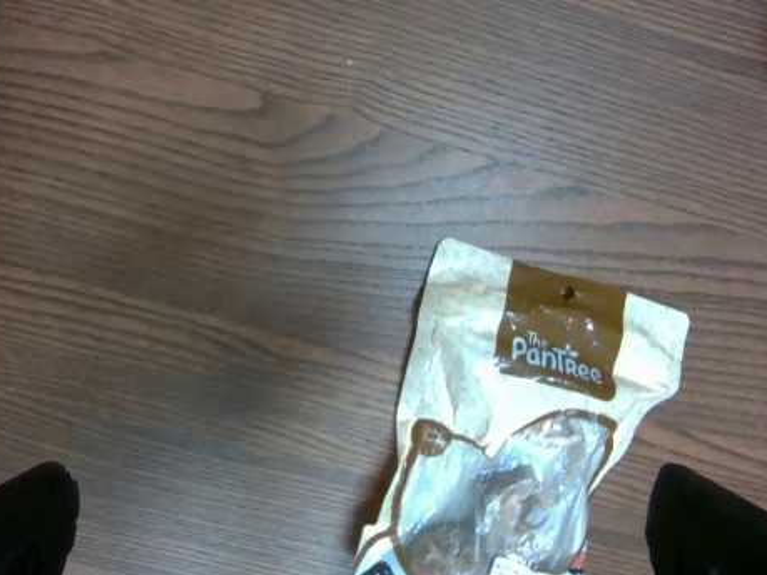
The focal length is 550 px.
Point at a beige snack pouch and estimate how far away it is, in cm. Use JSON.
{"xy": [547, 356], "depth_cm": 29.0}
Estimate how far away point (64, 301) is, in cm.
29.4
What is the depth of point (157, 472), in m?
0.309
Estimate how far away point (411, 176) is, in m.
0.296
